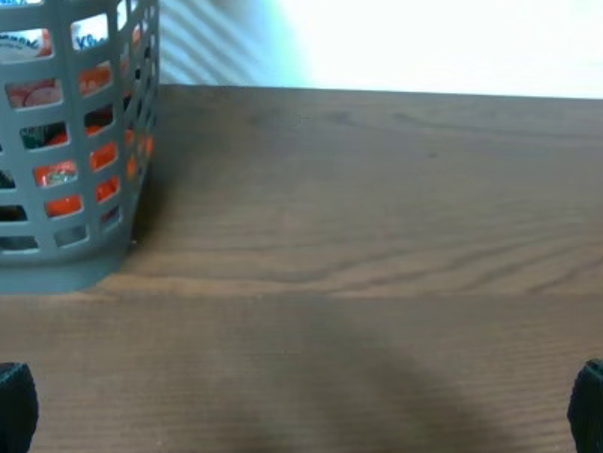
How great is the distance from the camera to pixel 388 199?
0.425 m

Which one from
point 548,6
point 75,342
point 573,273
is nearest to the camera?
point 75,342

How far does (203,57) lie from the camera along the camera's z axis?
580 mm

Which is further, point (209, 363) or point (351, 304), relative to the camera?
point (351, 304)

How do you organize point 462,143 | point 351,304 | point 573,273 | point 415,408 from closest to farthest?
1. point 415,408
2. point 351,304
3. point 573,273
4. point 462,143

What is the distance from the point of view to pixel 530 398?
27.7cm

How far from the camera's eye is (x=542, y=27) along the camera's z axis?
1.873ft

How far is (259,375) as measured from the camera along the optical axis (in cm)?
27.9

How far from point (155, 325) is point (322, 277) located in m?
0.116

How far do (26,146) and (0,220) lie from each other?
5.4cm

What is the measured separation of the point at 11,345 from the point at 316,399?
18.0 cm

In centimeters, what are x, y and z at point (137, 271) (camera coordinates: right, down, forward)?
(-11.3, 3.1, 33.9)

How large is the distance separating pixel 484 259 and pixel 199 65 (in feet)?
1.321

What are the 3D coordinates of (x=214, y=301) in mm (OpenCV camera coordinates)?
(-57, 49, 320)

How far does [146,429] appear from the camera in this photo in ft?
0.820

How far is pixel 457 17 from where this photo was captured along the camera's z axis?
56.0 cm

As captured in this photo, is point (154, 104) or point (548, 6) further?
point (548, 6)

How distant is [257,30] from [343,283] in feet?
1.163

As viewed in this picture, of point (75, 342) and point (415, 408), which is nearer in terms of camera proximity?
point (415, 408)

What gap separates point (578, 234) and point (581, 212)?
3.4 centimetres

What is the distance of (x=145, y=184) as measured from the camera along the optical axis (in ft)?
1.385

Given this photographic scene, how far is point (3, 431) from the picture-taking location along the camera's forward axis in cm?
8.9

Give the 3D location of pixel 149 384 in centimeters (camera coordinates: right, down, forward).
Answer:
(-8.4, 8.7, 27.0)
